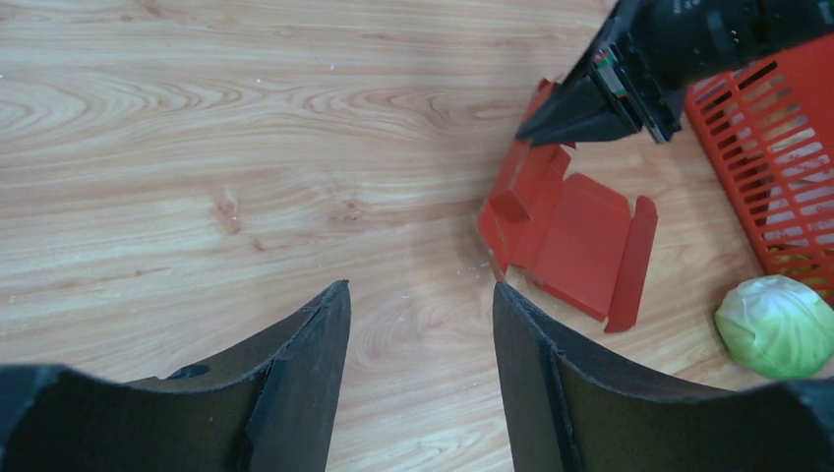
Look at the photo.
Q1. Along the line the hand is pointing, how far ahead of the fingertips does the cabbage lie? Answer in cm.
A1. 11.2 cm.

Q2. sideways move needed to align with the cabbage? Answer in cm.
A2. Right by 32.6 cm.

